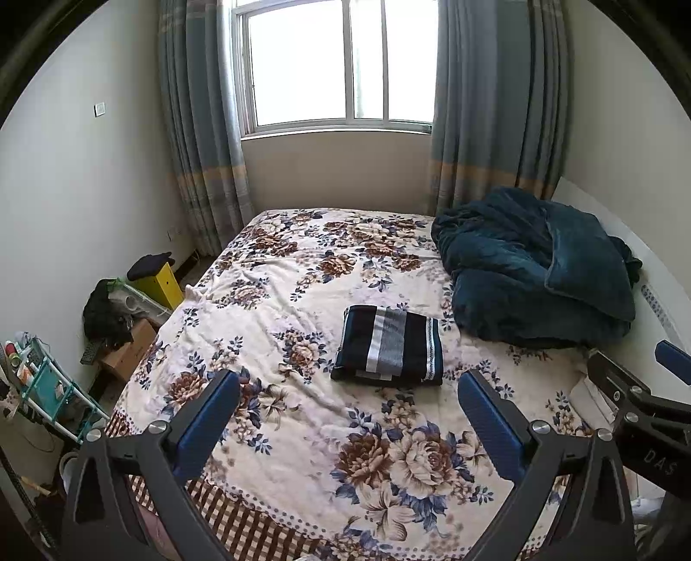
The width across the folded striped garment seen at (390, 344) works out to 0.391 metres.
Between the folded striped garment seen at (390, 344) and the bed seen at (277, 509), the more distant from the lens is the folded striped garment.
